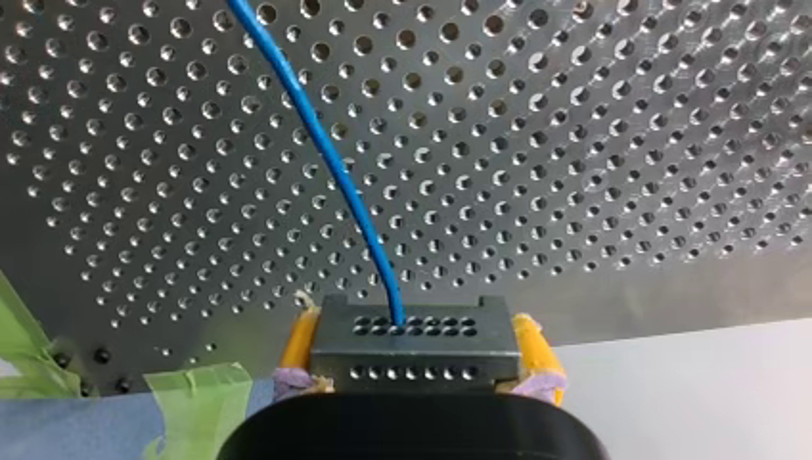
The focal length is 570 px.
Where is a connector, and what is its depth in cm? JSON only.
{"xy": [412, 338], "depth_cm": 11.5}
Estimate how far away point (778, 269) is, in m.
0.35
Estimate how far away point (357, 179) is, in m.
0.31
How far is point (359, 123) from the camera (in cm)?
29.2
